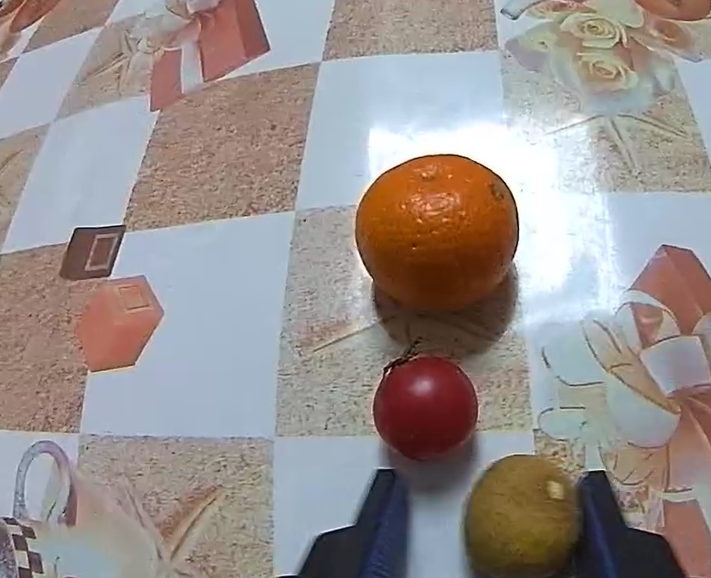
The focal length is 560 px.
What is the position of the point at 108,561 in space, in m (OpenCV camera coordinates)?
(-0.072, 0.070, 0.131)

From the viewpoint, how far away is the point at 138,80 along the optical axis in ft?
0.711

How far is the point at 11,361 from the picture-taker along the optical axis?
0.549 feet

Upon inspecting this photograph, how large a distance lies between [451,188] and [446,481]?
0.067m

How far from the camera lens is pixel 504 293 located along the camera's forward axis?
141mm

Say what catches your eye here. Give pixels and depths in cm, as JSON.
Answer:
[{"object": "large orange", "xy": [437, 231], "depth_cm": 12.0}, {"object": "red tomato", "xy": [425, 408], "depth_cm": 11.4}, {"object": "brownish-green round fruit", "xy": [524, 519], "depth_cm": 9.7}, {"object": "bench", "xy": [323, 101], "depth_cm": 18.5}]

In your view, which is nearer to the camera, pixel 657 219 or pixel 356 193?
pixel 657 219

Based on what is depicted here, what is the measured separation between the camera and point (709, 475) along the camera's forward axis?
0.109m

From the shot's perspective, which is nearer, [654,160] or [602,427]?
[602,427]

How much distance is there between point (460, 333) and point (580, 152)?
2.71 inches

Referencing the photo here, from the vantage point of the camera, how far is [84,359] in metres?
0.160

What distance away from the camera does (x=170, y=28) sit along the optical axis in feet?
0.756

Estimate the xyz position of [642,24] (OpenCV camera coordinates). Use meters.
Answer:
(0.103, -0.105, 0.179)

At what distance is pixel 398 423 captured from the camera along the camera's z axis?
0.115 meters

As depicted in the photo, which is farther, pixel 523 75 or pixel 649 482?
pixel 523 75

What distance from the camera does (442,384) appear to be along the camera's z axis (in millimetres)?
115

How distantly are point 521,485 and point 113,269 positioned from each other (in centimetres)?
14.0

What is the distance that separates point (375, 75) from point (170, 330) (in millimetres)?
107
